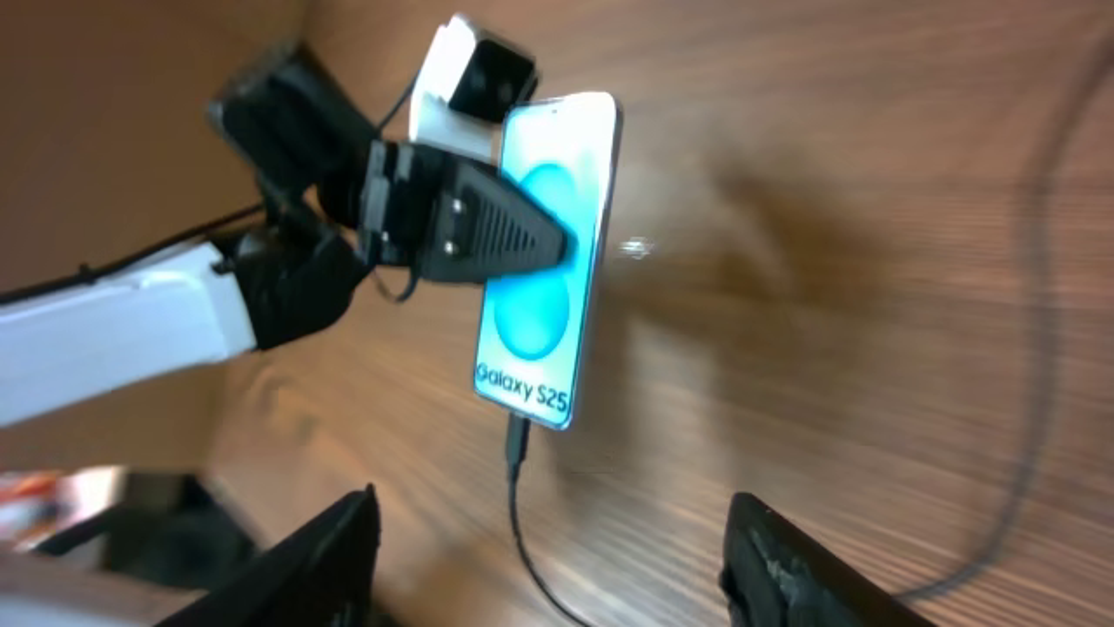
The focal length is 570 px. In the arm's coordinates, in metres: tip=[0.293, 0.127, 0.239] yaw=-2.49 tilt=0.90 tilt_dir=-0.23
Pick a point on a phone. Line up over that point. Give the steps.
Phone: pixel (559, 157)
Spot straight below the gripper: (857, 466)
Error right in the image: about -0.080 m
Error up in the image: about 0.136 m
Image right, in the arm's axes = (cos(yaw), sin(yaw)) = (cos(-2.49), sin(-2.49)) = (-0.795, -0.606)
Image up, in the arm's axes = (-sin(yaw), cos(yaw)) = (0.606, -0.795)
Move = error right * image right + error up * image up = -0.080 * (-0.795, -0.606) + 0.136 * (0.606, -0.795) = (0.146, -0.060) m
Target = tip + move = (0.293, 0.127) + (0.146, -0.060) = (0.439, 0.067) m
Distance to move = sqrt(0.146^2 + (-0.060)^2) = 0.158 m
Lined up already (within 0.02 m)? 0.158 >= 0.02, so no
